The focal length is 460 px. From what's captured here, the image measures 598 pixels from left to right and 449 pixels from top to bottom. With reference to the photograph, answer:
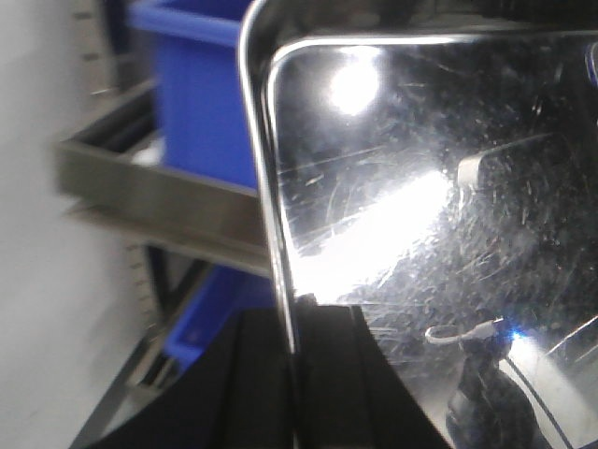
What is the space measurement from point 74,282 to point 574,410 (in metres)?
0.870

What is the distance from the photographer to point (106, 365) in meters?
1.058

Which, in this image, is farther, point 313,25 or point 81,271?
point 81,271

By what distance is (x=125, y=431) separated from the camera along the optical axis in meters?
0.067

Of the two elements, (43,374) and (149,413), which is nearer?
(149,413)

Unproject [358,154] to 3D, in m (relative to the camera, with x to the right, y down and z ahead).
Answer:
(0.025, -0.018, 0.166)

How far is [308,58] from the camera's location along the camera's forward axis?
17.1 centimetres

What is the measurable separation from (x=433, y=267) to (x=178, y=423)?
0.375 feet

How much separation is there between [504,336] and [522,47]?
0.363 ft

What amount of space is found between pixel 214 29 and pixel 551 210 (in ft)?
1.000

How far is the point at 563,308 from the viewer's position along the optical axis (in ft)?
0.547

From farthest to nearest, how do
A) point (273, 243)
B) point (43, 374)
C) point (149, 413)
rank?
point (43, 374), point (273, 243), point (149, 413)

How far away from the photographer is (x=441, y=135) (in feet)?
0.565

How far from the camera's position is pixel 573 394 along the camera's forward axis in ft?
0.523

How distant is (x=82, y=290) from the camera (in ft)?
2.966

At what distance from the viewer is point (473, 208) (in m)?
0.167

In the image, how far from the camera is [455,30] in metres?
0.181

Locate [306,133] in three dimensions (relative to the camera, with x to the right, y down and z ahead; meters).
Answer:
(0.007, -0.025, 0.163)

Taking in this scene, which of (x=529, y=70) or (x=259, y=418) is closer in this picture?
(x=259, y=418)

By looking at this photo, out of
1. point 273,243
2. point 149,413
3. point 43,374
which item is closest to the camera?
point 149,413

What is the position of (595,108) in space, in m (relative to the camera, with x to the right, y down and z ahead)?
(0.123, -0.038, 0.186)

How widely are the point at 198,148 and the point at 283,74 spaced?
12.40 inches

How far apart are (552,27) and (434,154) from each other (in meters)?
0.074
